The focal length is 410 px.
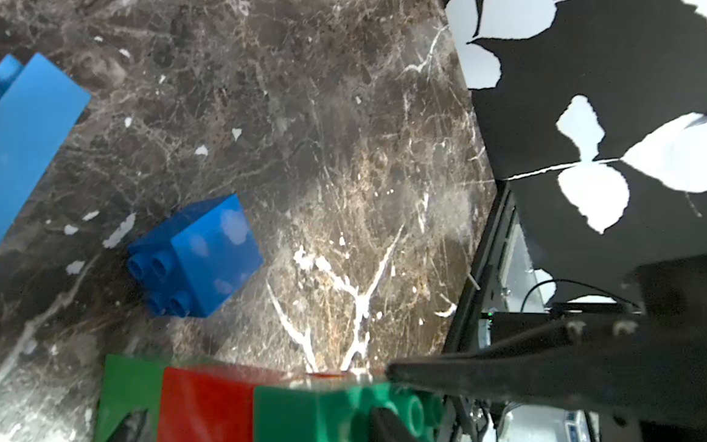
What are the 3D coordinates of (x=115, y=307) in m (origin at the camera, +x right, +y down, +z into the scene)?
(-0.093, 0.032, 0.145)

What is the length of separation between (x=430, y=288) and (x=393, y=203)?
3.59 inches

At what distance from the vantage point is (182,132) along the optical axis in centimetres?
18.2

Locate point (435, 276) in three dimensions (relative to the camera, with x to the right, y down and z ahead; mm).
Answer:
(73, 48, 429)

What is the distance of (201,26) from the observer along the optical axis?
19.9 cm

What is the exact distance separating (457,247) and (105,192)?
40.8 cm

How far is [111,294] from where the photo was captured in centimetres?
14.4

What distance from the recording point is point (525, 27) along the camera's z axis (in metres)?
0.632

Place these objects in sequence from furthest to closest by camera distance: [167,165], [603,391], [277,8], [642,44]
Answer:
1. [642,44]
2. [277,8]
3. [167,165]
4. [603,391]

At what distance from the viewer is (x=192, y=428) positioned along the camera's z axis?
0.354ft

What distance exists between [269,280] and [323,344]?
6.1 cm

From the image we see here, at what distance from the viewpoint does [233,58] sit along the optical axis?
21.8cm

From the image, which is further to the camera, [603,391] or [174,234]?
[174,234]

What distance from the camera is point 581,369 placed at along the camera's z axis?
0.376 feet

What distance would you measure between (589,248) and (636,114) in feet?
0.668

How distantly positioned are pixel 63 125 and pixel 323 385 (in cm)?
10.2

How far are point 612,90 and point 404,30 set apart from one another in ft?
1.112

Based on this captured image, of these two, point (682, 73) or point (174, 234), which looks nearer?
point (174, 234)

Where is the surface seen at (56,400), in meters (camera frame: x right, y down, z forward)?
(-0.101, 0.058, 0.124)

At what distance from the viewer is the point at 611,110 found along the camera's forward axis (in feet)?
2.138

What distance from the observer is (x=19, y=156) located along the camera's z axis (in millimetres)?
94

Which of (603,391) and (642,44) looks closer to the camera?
(603,391)

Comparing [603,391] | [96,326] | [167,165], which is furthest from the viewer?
[167,165]
